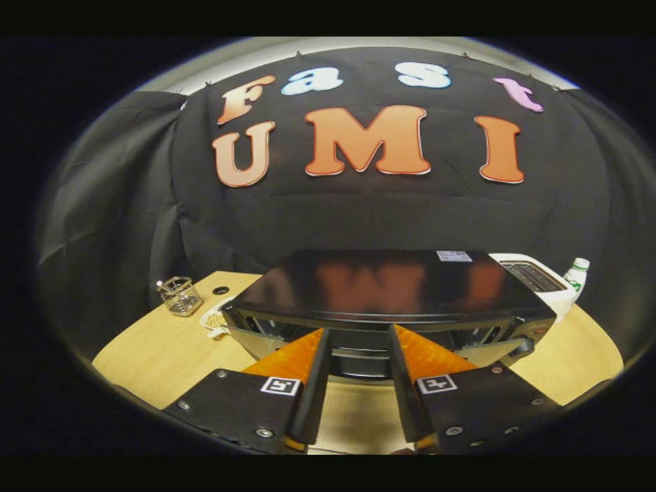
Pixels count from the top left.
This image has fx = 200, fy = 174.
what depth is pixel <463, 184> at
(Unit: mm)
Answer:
496 millimeters
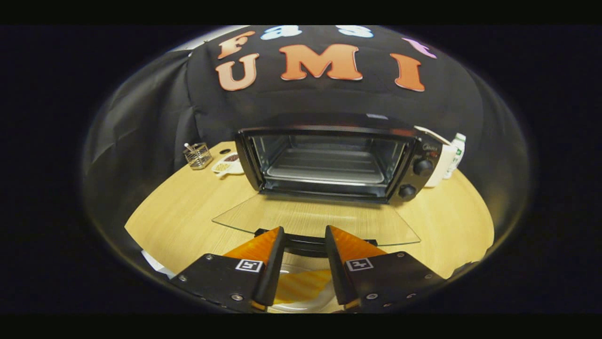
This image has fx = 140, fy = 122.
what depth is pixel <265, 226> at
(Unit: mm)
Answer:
294 millimeters
